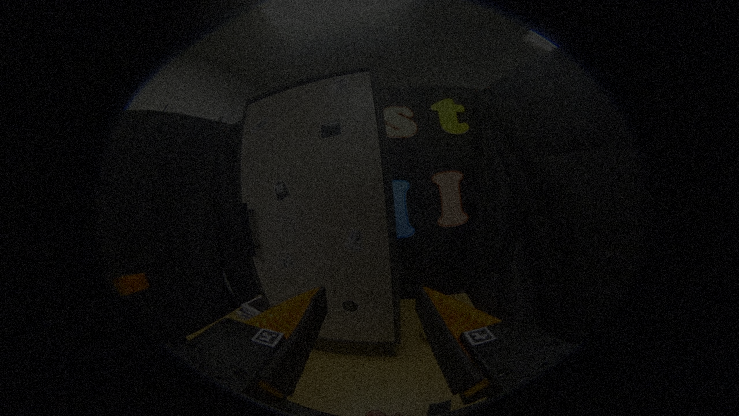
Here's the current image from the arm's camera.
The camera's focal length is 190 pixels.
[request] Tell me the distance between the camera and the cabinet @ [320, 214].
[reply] approx. 35.6 centimeters
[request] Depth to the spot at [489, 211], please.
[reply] approx. 75.3 centimeters
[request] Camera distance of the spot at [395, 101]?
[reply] approx. 84.2 centimeters
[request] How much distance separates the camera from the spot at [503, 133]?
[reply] approx. 55.9 centimeters
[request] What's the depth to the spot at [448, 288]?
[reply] approx. 94.5 centimeters
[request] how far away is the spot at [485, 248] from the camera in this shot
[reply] approx. 78.0 centimeters
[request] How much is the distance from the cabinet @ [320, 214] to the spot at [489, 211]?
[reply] approx. 77.6 centimeters
